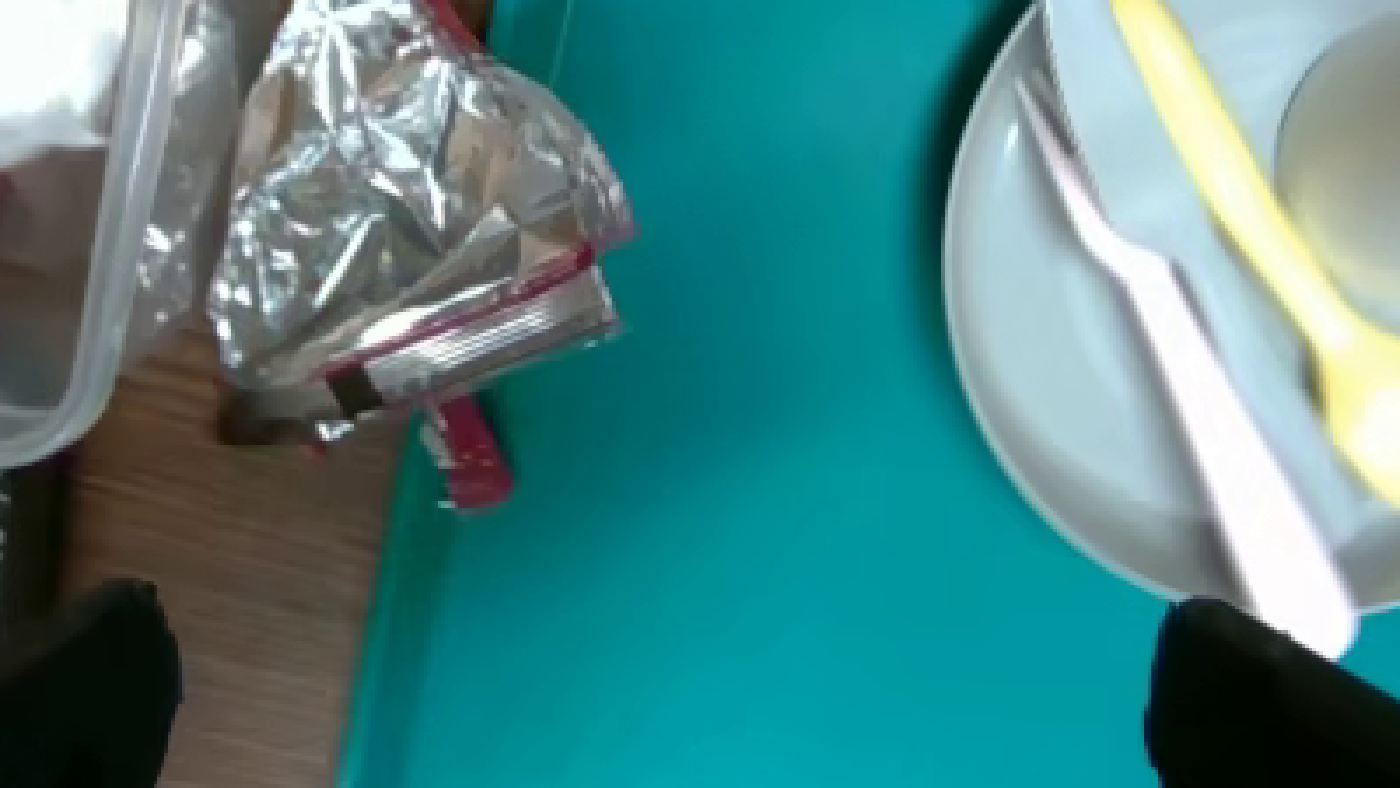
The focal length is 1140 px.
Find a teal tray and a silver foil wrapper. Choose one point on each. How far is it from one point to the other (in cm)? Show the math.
Teal tray: at (757, 653), depth ≈ 30.3 cm
Silver foil wrapper: at (432, 204), depth ≈ 25.5 cm
Offset in the image plane ≈ 14.1 cm
Depth offset = 30.3 - 25.5 = 4.8 cm
Straight-line distance = sqrt(offset in the image plane^2 + depth offset^2) = sqrt(14.1^2 + 4.8^2) = 14.9 cm
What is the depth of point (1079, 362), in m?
0.287
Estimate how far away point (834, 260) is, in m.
0.290
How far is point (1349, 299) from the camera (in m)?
0.284
